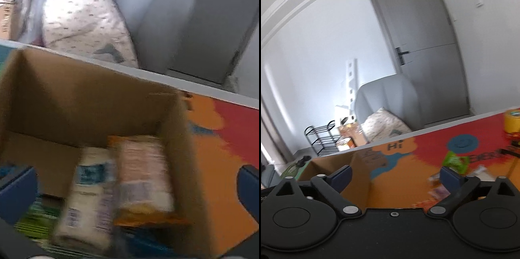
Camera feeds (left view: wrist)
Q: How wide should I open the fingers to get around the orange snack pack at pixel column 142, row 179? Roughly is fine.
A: 0.04 m
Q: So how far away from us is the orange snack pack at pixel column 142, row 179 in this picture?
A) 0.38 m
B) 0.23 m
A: B
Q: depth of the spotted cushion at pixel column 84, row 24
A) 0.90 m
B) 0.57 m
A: A
